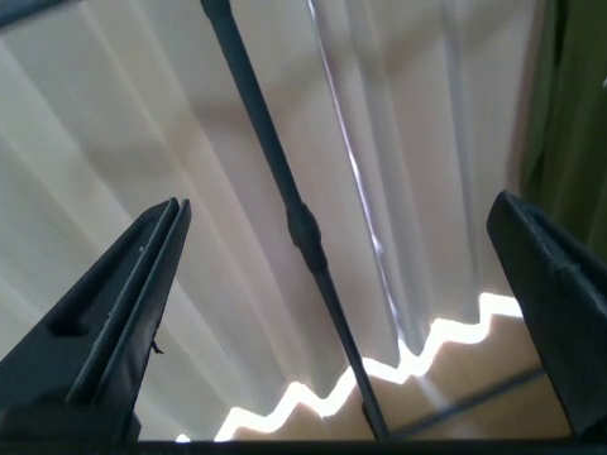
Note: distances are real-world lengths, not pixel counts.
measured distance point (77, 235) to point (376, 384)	870 mm
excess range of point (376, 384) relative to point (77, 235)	444 mm
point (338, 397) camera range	1201 mm
